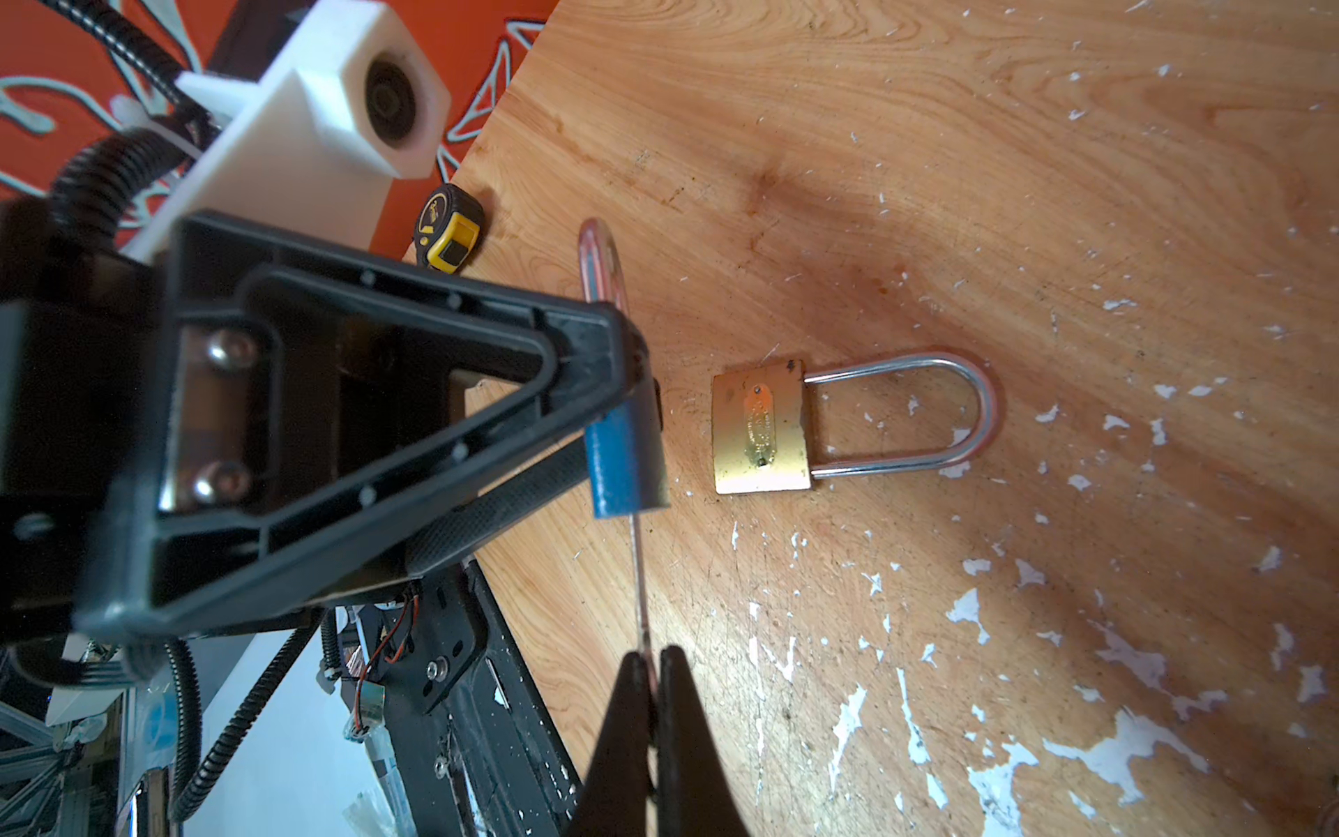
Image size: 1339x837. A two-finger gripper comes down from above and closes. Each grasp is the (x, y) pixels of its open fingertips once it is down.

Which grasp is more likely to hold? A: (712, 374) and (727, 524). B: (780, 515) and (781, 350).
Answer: B

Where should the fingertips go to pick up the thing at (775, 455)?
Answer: [[769, 520], [861, 342]]

